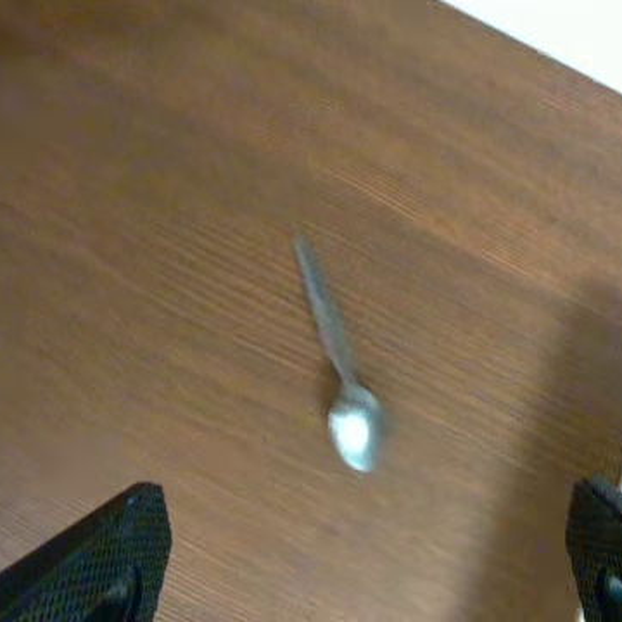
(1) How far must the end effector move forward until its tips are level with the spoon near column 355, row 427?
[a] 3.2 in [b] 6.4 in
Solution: [b]
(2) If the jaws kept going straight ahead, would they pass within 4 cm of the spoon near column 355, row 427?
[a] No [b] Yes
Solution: [a]
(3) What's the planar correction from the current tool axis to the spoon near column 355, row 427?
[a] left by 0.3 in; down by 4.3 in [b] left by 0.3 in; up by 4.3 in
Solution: [a]
